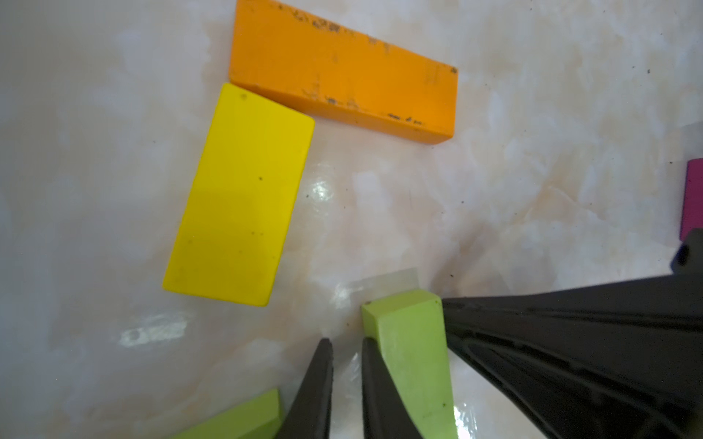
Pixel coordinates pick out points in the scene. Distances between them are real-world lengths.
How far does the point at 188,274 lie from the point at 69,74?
68 mm

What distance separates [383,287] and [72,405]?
0.10 metres

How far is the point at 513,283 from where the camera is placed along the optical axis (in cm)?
13.0

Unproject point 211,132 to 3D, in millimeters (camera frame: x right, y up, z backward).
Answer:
(-41, 23, -73)

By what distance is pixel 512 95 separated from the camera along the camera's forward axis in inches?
5.19

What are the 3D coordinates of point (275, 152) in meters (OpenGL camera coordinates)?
(-0.023, 0.018, -0.079)

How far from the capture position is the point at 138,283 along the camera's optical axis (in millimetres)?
79

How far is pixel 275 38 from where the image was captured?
0.08m

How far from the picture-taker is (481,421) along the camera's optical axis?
0.12 metres

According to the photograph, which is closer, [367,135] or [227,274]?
[227,274]

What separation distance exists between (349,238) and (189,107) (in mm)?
72

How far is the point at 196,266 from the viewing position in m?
0.07

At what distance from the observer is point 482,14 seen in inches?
4.97

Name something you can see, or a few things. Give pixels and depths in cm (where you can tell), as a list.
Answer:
- short yellow block (239, 194): 7.5 cm
- orange block (342, 69): 8.7 cm
- magenta block (692, 198)

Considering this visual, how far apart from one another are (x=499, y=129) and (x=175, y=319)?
0.16m

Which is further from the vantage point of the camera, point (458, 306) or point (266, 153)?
point (458, 306)

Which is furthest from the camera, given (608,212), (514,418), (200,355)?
(608,212)

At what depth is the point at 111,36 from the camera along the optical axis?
7.8 cm
